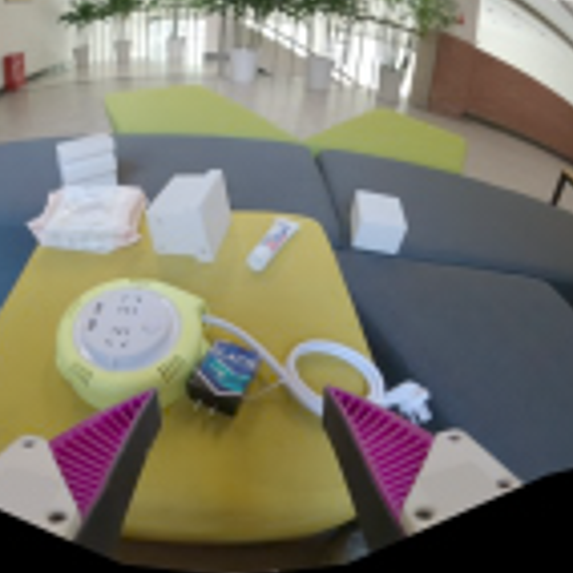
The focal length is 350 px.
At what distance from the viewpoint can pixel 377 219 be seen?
562 millimetres

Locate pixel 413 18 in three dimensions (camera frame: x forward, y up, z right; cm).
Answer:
(314.6, 317.3, 172.5)

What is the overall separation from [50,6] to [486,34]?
23.407ft

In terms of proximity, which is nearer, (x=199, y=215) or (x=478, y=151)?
(x=199, y=215)

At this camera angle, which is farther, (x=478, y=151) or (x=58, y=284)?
(x=478, y=151)

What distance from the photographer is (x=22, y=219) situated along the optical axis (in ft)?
1.747

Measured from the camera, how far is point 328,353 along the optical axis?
1.133 ft

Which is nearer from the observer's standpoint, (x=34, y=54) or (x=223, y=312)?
(x=223, y=312)

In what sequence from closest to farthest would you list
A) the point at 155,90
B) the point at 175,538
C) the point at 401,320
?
the point at 175,538, the point at 401,320, the point at 155,90

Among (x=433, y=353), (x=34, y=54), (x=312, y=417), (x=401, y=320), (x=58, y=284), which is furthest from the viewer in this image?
(x=34, y=54)

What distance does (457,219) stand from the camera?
0.713 metres

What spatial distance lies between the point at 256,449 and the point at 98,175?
0.554 m

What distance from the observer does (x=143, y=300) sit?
309 mm

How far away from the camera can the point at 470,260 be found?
614 mm

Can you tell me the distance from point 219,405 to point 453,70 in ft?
16.493

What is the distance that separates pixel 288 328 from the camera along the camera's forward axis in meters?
0.377

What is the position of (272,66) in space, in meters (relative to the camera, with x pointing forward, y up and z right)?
(4.326, 3.105, -0.104)

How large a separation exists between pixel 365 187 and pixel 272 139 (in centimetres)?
37.5

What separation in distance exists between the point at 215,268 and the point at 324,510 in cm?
30.0

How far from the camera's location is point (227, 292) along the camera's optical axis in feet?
1.311

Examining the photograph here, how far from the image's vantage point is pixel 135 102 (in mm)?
1153

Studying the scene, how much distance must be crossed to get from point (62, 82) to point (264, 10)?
292.2 cm

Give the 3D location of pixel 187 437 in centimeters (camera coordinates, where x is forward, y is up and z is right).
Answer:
(26.6, -12.7, -7.7)
